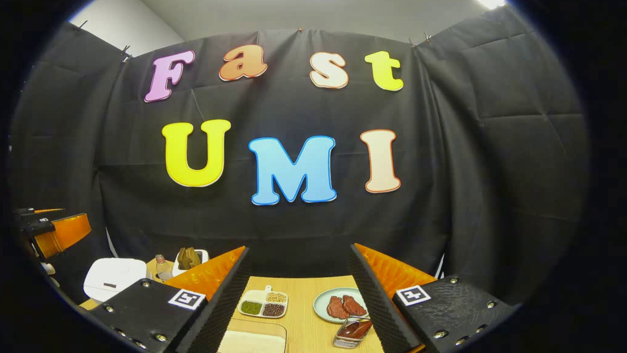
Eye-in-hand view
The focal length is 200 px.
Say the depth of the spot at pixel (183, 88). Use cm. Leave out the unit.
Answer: 69.6
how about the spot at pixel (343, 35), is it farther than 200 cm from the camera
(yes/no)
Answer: No.
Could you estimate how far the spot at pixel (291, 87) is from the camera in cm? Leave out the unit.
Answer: 78.4
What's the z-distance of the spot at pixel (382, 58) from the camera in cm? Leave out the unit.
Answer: 88.4
